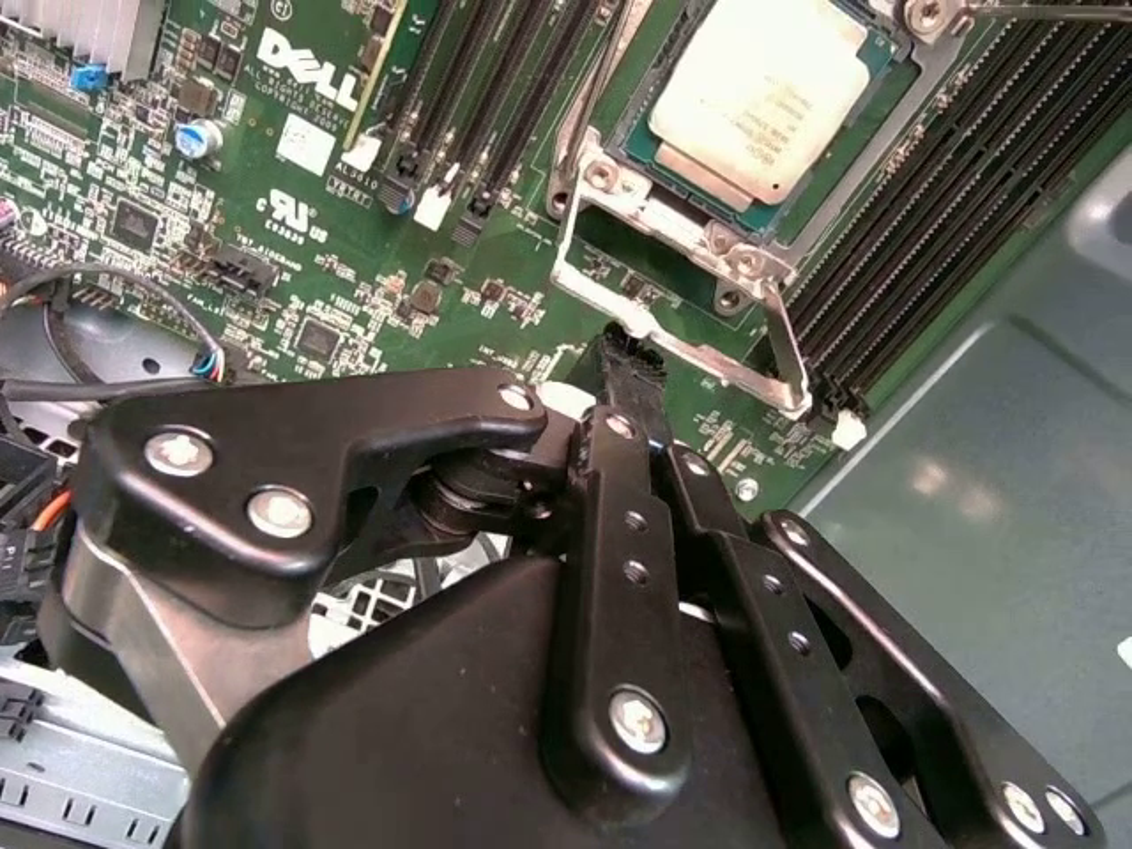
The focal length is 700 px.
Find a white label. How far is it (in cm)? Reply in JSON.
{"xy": [305, 142], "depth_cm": 18.5}
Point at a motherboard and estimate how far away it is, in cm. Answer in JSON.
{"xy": [784, 186], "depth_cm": 17.9}
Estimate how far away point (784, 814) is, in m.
0.07
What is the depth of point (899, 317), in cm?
20.4
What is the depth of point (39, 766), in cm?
19.5
